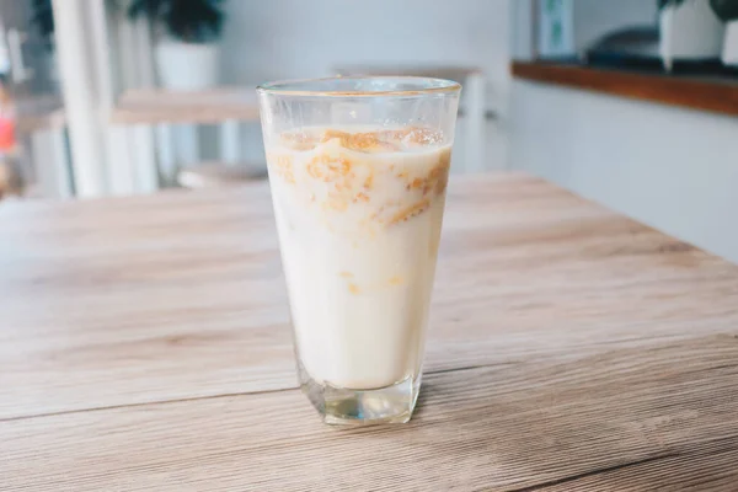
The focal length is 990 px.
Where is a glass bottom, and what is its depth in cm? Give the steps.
Location: (362, 401)
Edges: (308, 397), (415, 404)
Size in the image = √((415 - 308)² + (404 - 397)²) = 107 px
True size ≈ 4.7 cm
Depth = focal length × true size / size in the image = 990 × 4.7 / 107 = 43.5 cm
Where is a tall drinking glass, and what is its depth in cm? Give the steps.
Location: (358, 230)
Edges: (358, 78), (361, 422)
Size in the image = √((361 - 358)² + (422 - 78)²) = 344 px
True size ≈ 14.5 cm
Depth = focal length × true size / size in the image = 990 × 14.5 / 344 = 41.7 cm
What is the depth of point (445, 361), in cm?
48.8
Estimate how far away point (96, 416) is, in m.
0.440
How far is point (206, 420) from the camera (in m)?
0.436
